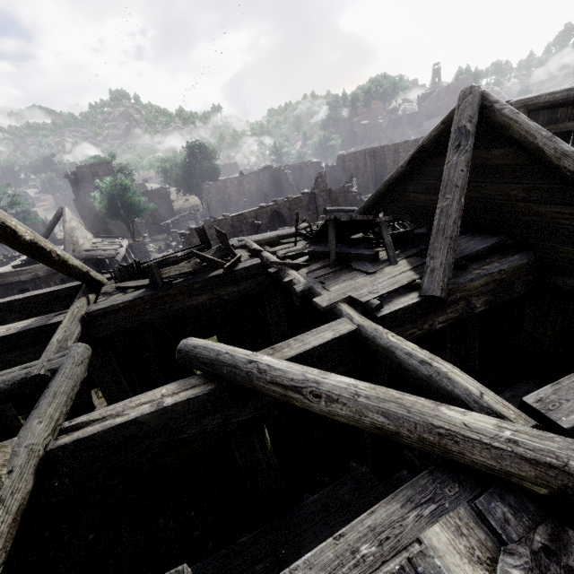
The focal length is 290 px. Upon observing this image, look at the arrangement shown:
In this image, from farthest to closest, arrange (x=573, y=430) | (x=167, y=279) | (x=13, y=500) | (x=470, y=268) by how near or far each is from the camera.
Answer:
(x=167, y=279)
(x=470, y=268)
(x=13, y=500)
(x=573, y=430)

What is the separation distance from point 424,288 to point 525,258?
263cm

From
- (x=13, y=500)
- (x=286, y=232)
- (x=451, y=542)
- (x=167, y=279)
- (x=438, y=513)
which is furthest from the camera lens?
(x=286, y=232)

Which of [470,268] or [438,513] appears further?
[470,268]

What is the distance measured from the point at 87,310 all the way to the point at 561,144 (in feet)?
33.0

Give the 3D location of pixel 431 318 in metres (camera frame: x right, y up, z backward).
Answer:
(2.59, -0.57, -5.13)

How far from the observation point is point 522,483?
2.11 meters

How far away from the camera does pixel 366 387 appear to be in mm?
2850

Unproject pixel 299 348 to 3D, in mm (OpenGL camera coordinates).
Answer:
(180, -911, -4258)

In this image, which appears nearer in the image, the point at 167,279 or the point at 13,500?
the point at 13,500

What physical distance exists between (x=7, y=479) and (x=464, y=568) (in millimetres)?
4122

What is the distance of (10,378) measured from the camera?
4.60 meters

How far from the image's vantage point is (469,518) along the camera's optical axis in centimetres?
210

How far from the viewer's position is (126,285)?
7.29m

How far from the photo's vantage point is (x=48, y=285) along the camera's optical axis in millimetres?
19328

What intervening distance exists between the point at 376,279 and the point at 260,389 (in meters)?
3.26

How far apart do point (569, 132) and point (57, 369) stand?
16.2 meters

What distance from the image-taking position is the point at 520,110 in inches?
366

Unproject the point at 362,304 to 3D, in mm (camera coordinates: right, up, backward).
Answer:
(1324, -306, -5016)

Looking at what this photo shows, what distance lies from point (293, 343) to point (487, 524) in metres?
2.80

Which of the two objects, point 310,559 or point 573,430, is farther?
point 573,430

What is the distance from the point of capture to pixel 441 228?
509 centimetres

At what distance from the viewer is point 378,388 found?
2.82 metres
